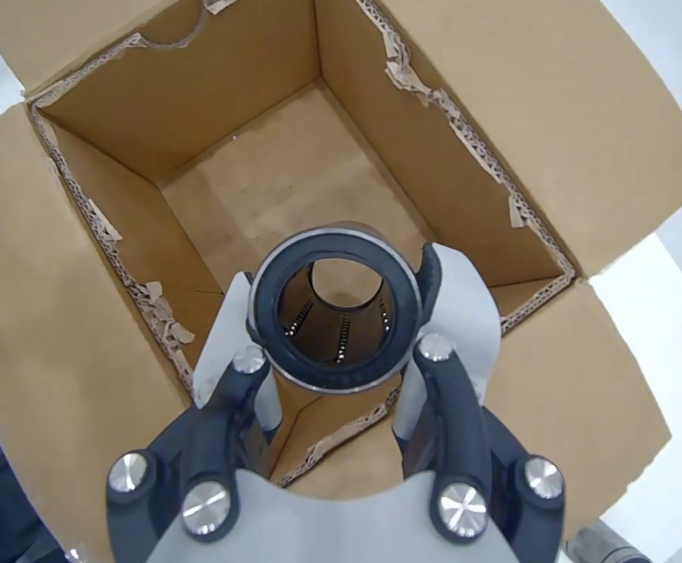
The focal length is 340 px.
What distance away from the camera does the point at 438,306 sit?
0.09 m

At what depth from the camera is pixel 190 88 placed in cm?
28.1

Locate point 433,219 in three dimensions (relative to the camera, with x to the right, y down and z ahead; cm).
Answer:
(9.0, -6.2, 33.6)

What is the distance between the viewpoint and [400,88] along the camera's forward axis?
0.740ft

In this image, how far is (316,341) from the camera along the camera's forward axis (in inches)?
4.19

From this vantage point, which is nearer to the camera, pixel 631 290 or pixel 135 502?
pixel 135 502

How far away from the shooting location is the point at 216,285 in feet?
1.14

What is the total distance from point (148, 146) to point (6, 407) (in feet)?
0.77

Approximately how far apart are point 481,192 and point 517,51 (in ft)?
0.30

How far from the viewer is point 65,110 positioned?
0.753 ft

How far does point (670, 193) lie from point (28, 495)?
1.434 feet

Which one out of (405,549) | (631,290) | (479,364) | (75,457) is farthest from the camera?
(631,290)

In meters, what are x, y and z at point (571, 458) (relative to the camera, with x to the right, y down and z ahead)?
(0.134, 0.104, 0.189)

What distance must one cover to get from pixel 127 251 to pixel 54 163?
0.07m

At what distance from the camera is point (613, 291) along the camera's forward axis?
1.139ft

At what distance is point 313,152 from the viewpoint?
36.2cm

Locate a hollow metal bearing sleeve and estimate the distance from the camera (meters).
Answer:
(333, 338), 0.113 meters

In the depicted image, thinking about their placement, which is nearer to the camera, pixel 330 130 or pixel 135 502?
pixel 135 502
